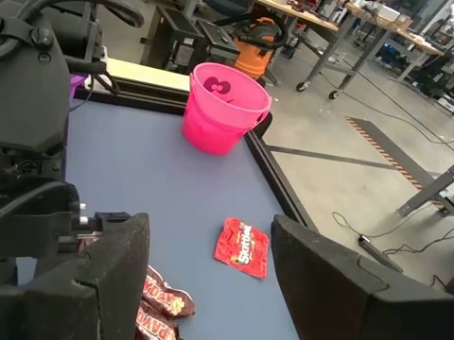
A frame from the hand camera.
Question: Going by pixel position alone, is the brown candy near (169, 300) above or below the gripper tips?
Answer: below

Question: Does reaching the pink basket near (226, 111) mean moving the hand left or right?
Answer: right

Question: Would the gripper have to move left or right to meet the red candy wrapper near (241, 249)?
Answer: right

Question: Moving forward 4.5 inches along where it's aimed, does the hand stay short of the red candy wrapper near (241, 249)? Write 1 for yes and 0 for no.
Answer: 1

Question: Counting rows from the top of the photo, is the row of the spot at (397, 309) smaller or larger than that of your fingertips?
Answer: larger

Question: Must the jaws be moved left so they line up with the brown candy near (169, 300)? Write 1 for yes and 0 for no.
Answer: 1

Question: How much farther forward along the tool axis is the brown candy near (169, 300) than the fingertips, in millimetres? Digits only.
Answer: 153

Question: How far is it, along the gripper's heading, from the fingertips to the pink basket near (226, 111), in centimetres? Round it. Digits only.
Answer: 39

